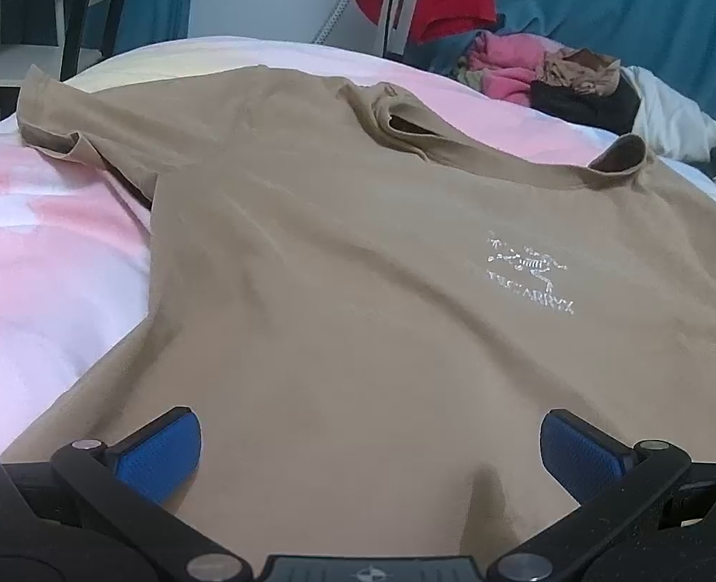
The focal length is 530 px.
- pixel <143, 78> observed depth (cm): 43
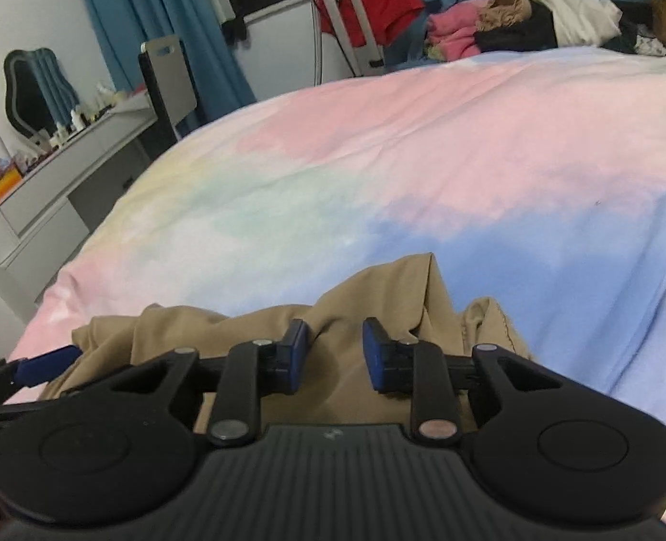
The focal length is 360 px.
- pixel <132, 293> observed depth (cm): 30
